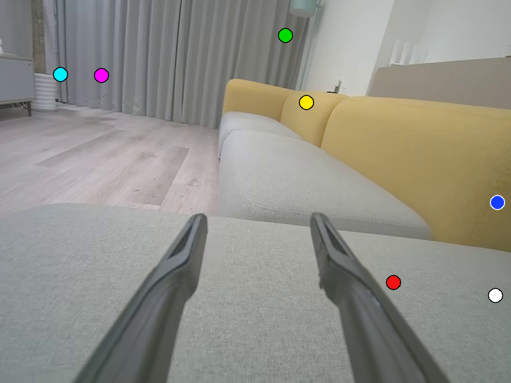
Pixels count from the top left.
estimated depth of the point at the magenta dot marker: 3.27 m
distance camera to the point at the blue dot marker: 0.62 m
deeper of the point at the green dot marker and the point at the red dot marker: the point at the green dot marker
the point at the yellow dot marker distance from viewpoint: 2.07 m
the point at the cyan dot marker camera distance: 3.19 m
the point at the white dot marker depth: 0.34 m
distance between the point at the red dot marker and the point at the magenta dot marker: 3.94 m
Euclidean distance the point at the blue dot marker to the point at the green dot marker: 3.47 m
